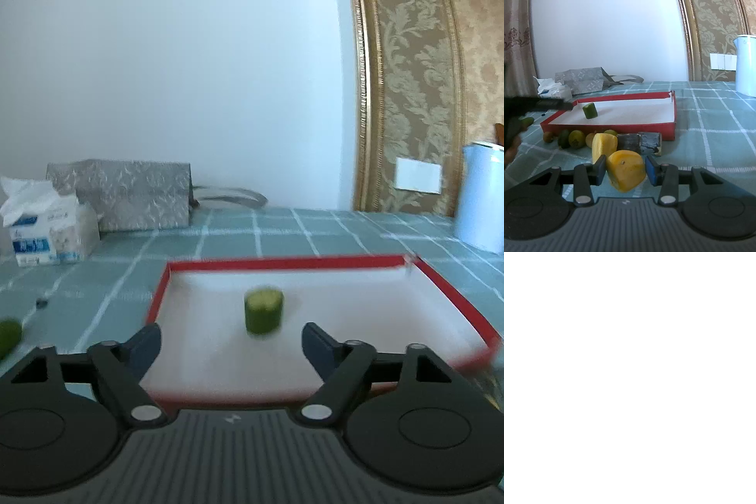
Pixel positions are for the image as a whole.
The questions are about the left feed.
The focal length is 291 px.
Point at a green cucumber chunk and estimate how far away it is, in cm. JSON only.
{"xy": [263, 315], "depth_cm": 24.6}
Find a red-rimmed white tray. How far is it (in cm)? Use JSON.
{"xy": [274, 263], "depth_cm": 34.0}
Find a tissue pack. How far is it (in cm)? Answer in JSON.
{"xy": [49, 233], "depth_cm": 37.4}
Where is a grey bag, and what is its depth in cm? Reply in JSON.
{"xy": [134, 200], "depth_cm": 50.5}
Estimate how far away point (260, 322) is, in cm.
25.0
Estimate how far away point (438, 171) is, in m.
0.693
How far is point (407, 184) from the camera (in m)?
0.713
